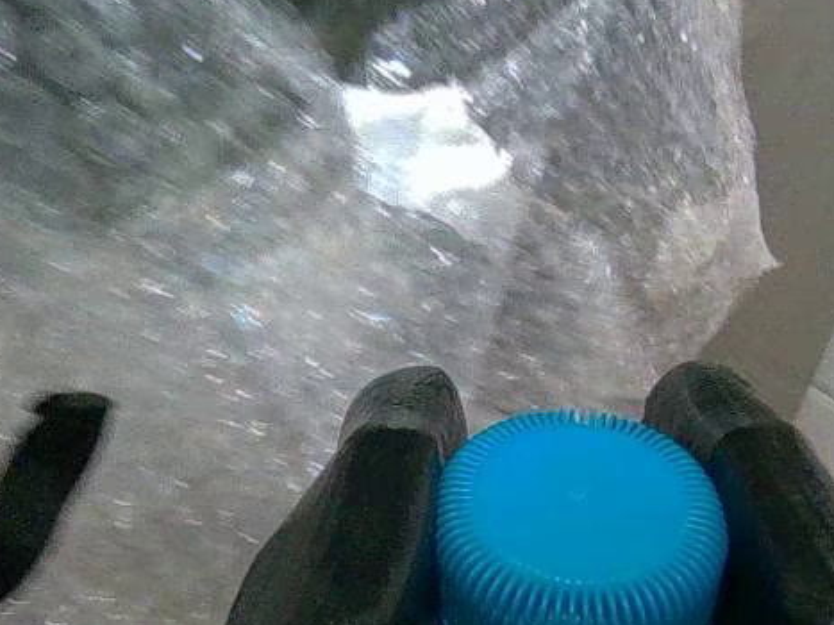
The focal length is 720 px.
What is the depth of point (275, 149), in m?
0.139
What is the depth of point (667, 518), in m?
0.069
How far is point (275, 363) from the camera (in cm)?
14.8
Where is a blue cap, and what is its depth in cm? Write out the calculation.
Location: (583, 536)
Edges: (440, 565), (722, 565)
Size in the image = 722 - 440 = 282 px
Actual size ~ 2.6 cm
Depth = focal length * actual size / size in the image = 720 * 2.6 / 282 = 6.6 cm
